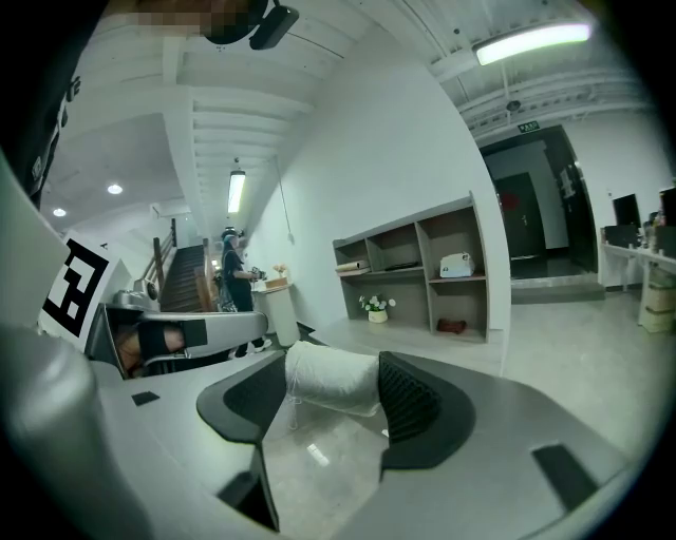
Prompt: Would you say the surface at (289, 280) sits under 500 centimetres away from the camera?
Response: Yes

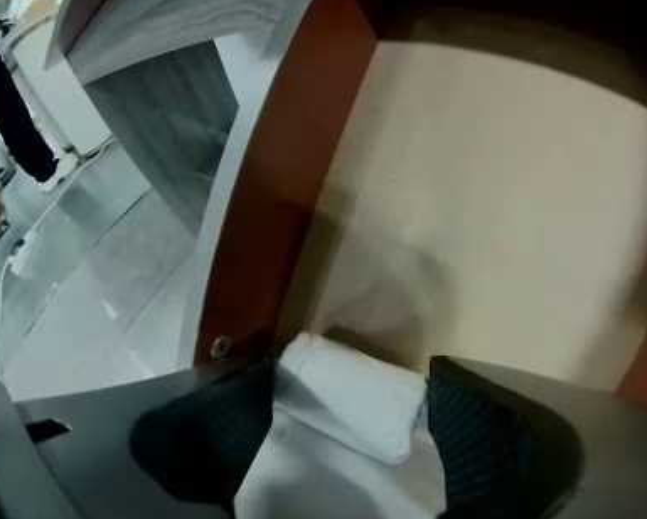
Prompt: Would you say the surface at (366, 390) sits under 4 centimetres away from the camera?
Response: No

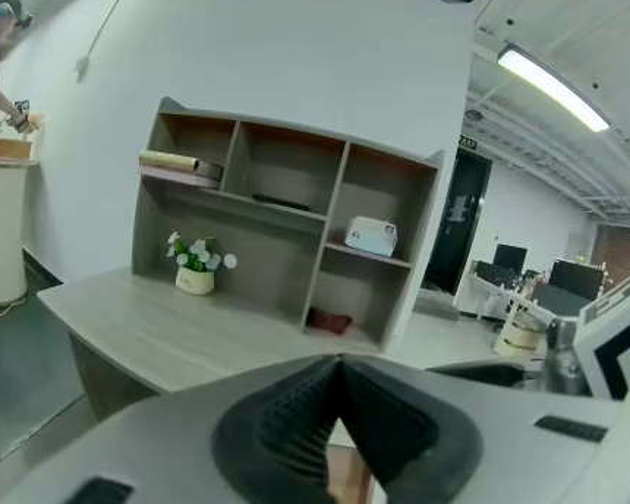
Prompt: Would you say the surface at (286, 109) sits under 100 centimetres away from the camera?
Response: Yes

